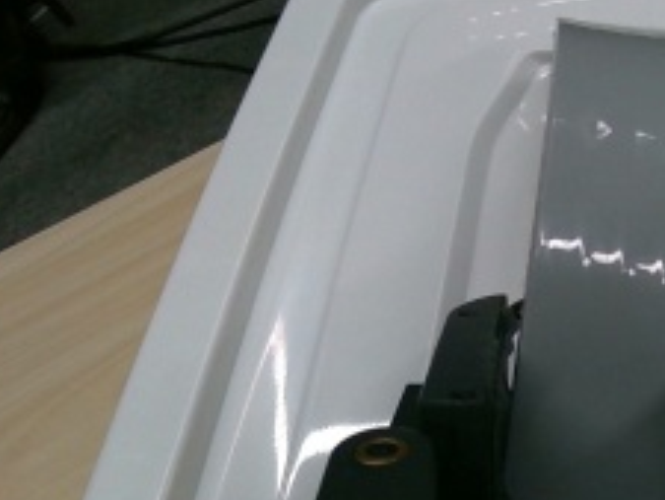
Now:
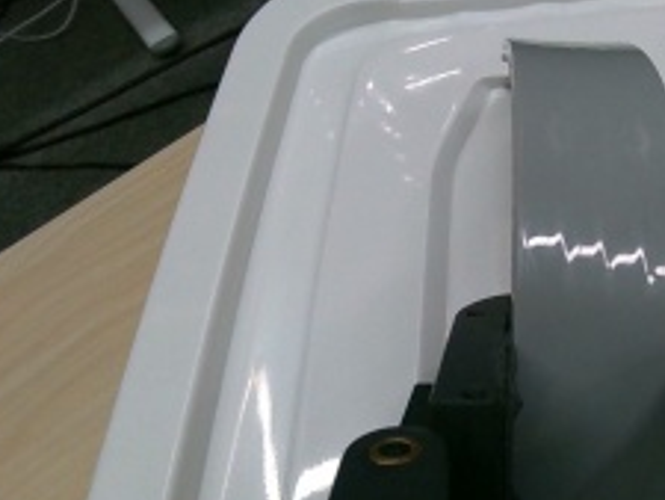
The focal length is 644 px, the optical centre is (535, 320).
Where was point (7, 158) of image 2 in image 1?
[149, 47]
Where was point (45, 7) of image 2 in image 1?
out of view
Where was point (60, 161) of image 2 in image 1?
[196, 57]
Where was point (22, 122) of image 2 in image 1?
[166, 14]
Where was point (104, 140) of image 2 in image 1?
[239, 43]
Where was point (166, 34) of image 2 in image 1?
out of view
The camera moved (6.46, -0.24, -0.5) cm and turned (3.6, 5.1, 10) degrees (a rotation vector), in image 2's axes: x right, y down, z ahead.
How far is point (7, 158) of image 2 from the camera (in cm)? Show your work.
Same point in image 1: (149, 47)
Lens distortion: too large to triangulate
Depth: about 134.4 cm
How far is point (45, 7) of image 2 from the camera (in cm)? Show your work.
Same point in image 1: out of view, so can't triangulate
Depth: about 161.3 cm
